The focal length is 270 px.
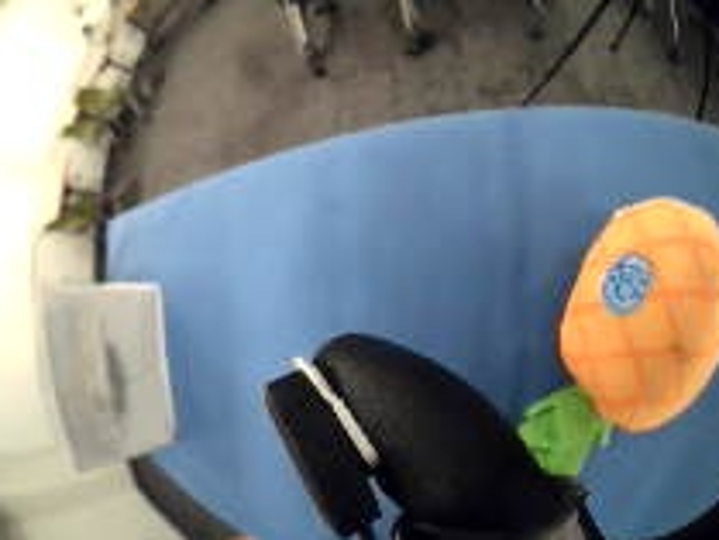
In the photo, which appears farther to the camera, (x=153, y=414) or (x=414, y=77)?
(x=414, y=77)

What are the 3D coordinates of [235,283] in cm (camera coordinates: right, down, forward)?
(-11.7, 1.6, 23.9)

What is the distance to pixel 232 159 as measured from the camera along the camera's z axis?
1203 millimetres

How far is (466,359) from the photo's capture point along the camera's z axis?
0.162 metres

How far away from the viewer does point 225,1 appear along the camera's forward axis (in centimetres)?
132.4

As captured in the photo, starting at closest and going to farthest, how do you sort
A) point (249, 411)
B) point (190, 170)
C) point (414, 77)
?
point (249, 411)
point (414, 77)
point (190, 170)

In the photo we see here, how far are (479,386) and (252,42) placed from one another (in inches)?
75.46

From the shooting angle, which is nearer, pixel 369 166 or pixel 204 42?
pixel 369 166

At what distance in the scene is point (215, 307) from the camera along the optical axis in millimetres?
252

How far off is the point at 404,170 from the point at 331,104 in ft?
3.429

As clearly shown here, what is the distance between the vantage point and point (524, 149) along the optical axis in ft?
0.471

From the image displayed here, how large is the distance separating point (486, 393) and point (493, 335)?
0.123ft

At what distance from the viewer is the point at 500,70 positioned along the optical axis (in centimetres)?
74.2

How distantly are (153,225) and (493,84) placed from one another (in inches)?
42.18

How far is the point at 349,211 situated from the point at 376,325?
82mm

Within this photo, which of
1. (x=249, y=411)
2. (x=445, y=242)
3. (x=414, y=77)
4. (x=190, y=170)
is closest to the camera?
(x=445, y=242)

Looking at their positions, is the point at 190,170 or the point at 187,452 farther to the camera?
the point at 190,170

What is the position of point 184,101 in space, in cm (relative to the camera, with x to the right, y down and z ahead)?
(-123.8, -122.9, 141.0)

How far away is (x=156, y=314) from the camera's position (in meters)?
0.286

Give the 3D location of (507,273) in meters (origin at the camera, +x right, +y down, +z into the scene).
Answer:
(0.087, 0.004, 0.152)

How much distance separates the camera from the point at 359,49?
943 millimetres

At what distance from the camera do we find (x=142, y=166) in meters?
1.579

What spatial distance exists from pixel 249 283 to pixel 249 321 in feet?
0.117
